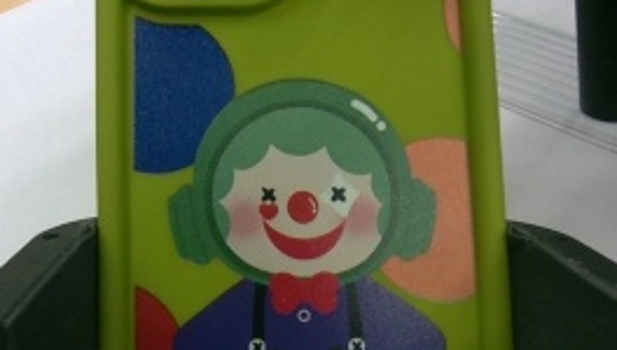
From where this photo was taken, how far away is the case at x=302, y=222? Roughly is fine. ~4 inches.
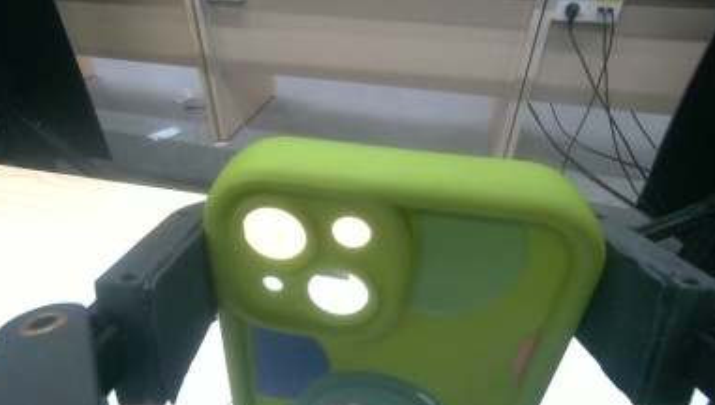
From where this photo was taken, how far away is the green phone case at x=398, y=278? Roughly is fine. ~3 inches.
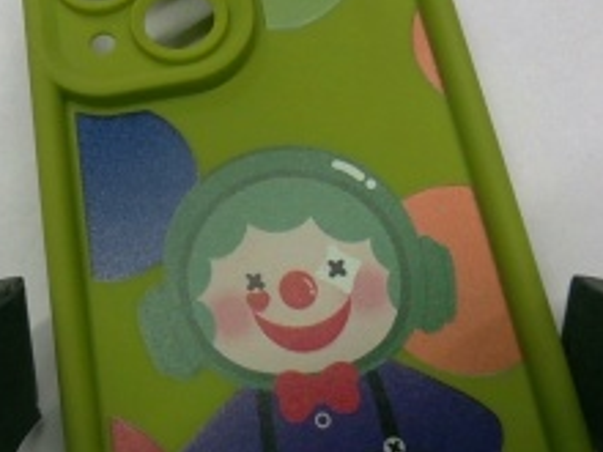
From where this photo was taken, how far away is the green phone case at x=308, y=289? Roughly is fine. ~4 inches.
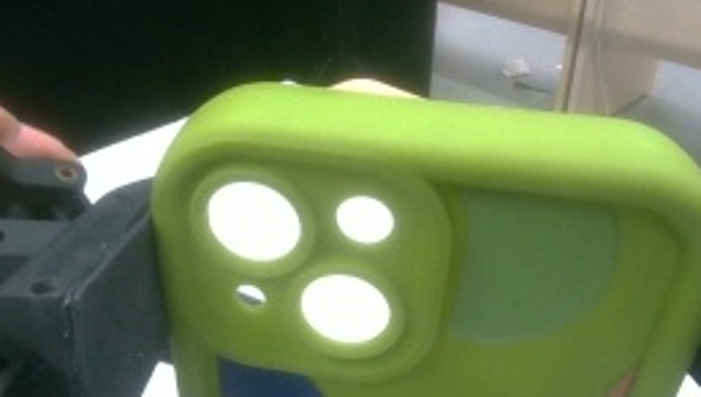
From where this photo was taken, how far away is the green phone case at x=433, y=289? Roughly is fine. ~3 inches.
